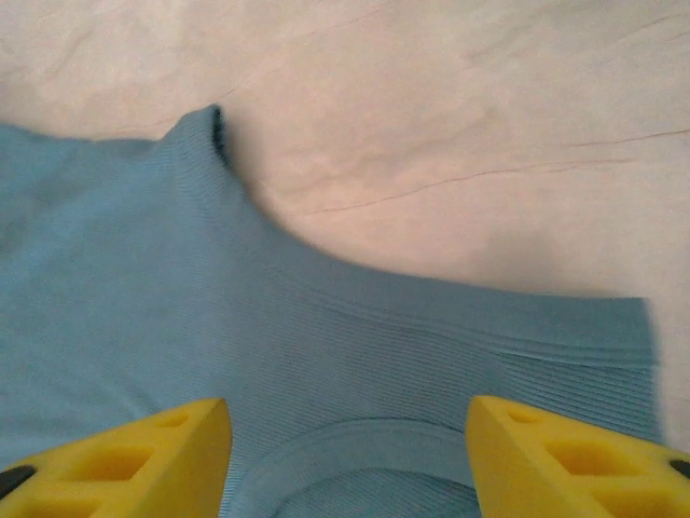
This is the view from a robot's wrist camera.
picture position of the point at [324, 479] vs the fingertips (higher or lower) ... lower
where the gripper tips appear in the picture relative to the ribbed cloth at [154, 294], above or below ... below
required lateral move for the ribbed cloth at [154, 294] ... left
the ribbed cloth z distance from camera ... 208 millimeters
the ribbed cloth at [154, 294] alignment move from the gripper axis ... left: 93 millimeters, down: 34 millimeters
